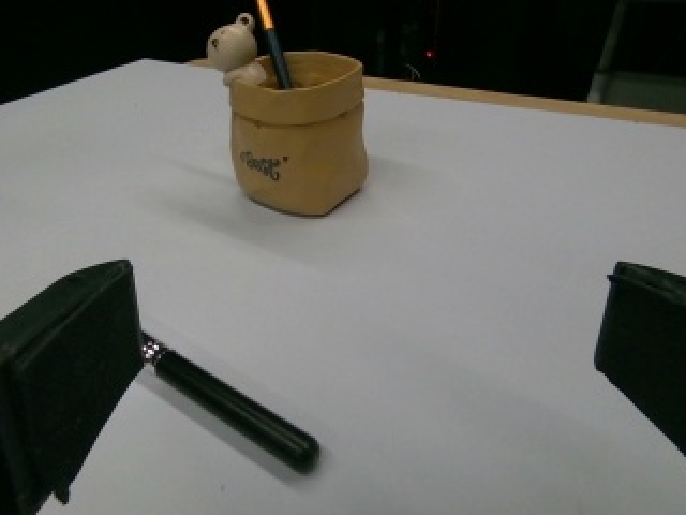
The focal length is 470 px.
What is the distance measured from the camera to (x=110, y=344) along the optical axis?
0.07m

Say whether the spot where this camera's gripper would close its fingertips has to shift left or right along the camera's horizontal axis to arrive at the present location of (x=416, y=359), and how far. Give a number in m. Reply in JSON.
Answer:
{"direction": "right", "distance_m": 0.025}

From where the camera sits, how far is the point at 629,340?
0.08 m

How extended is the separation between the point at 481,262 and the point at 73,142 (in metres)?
0.37

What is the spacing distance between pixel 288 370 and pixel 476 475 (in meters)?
0.08

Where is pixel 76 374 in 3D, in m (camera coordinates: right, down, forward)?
(-0.038, 0.016, 0.064)

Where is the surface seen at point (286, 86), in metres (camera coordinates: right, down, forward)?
(-0.034, -0.101, 0.275)

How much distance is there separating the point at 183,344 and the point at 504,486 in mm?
136

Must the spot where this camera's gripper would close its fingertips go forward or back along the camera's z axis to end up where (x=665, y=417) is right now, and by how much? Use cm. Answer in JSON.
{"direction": "back", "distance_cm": 3.8}

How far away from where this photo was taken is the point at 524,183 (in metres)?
0.30

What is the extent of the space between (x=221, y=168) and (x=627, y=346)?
308 mm

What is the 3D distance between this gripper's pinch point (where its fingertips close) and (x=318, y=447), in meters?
0.07

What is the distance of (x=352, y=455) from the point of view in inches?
6.11

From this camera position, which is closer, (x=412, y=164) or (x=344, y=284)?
(x=344, y=284)

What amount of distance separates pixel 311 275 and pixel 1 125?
41.8cm

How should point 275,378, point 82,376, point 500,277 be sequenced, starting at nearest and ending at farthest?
1. point 82,376
2. point 275,378
3. point 500,277

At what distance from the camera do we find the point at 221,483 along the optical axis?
0.15 meters

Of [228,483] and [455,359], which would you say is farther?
[455,359]

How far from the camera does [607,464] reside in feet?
0.49

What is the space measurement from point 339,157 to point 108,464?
18.3 centimetres

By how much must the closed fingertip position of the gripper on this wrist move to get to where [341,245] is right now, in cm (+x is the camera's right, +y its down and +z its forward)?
(-0.5, -1.3, 14.1)

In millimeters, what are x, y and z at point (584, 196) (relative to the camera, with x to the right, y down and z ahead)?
(142, -36, 279)

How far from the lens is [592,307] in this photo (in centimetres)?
20.4

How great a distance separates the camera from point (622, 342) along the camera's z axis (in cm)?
8.1

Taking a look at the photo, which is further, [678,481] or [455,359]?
[455,359]

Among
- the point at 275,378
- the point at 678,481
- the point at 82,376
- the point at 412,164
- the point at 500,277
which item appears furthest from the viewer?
the point at 412,164

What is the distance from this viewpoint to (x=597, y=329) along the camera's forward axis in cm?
19.4
